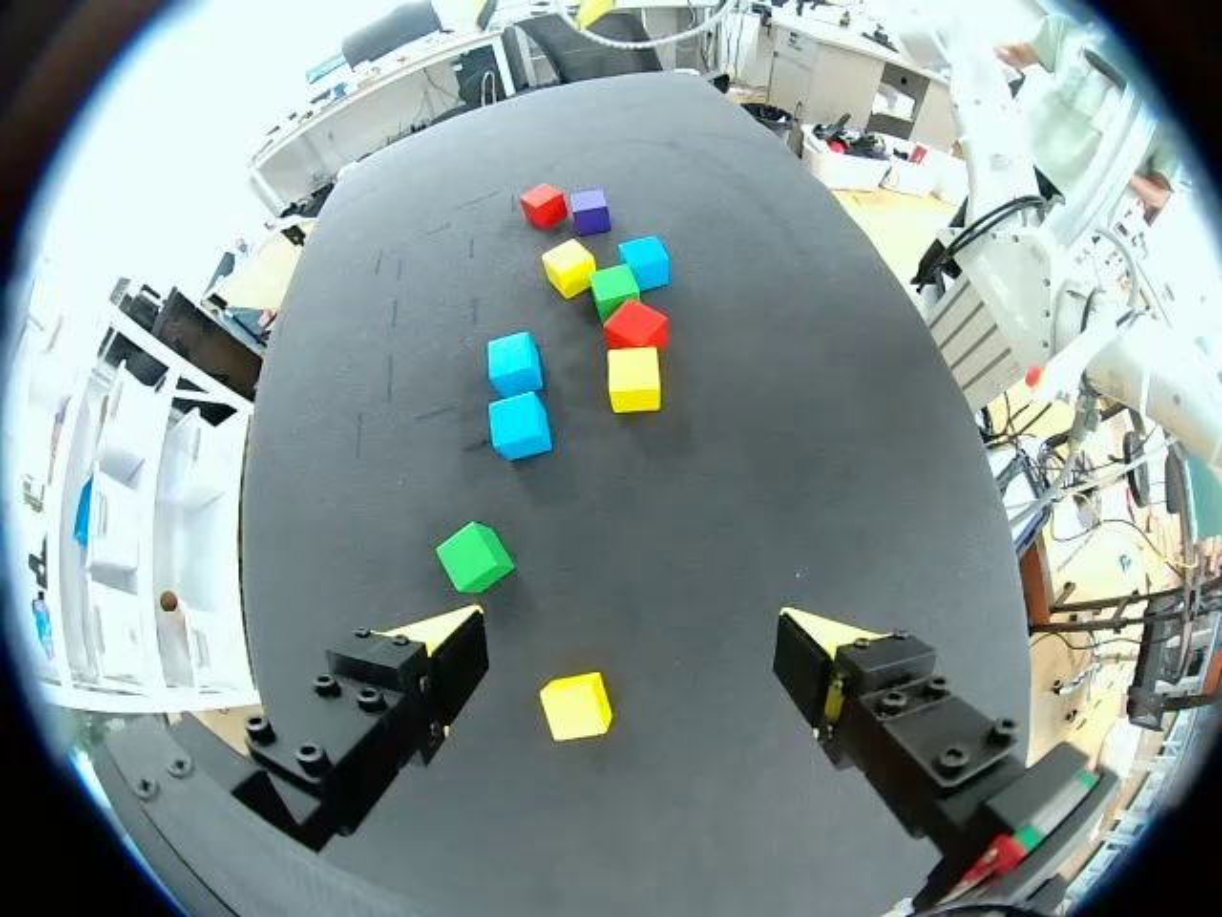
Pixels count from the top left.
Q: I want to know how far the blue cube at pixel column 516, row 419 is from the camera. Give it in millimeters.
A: 235 millimeters
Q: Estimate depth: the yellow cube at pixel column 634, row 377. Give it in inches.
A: 9.3 inches
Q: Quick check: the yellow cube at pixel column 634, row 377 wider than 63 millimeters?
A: no
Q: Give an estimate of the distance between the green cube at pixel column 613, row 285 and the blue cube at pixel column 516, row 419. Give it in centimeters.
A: 11.5 centimeters
